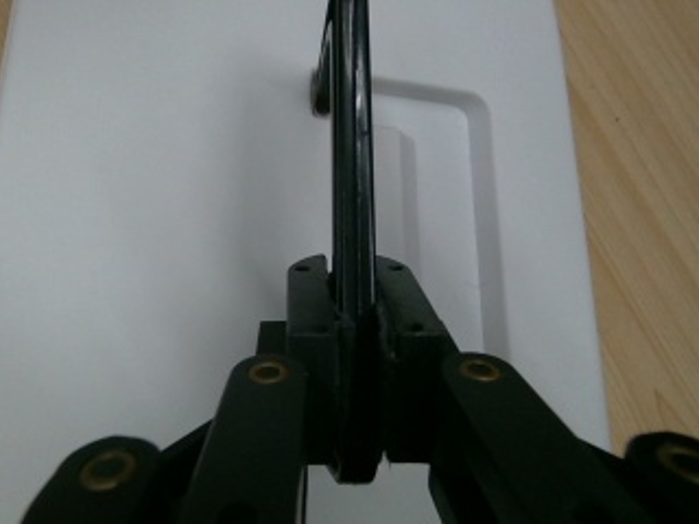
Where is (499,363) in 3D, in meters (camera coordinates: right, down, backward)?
(0.023, 0.016, -0.075)

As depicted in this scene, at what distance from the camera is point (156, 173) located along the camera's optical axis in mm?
120

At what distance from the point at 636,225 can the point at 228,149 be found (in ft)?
0.560

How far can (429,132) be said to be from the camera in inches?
6.16

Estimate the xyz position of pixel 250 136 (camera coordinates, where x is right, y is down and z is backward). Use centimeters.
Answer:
(-2.8, -3.5, -13.1)

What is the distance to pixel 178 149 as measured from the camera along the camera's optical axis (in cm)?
12.3

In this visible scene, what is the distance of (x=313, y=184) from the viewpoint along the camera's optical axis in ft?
0.440

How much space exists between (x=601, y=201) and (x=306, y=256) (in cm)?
13.8

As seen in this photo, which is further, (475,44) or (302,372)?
(475,44)

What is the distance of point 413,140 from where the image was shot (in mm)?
154

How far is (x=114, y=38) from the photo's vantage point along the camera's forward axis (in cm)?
12.4

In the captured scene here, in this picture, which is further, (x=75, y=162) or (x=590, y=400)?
(x=590, y=400)

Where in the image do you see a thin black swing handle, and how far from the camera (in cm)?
(348, 140), 9.0 cm

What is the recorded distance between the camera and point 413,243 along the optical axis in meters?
0.147

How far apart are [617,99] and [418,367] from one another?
19.7cm

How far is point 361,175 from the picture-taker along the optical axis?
3.53 inches

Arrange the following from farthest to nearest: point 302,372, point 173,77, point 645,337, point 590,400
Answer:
point 645,337 → point 590,400 → point 173,77 → point 302,372

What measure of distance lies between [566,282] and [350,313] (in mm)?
96
